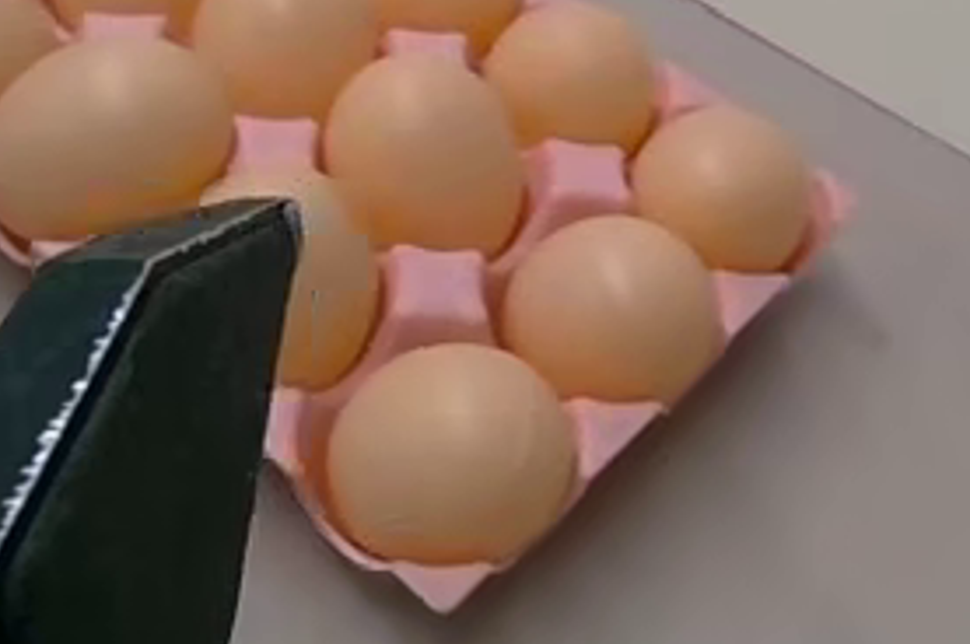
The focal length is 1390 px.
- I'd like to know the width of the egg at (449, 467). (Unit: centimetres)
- 4.0 cm
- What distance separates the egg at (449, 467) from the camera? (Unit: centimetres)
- 21.8 cm
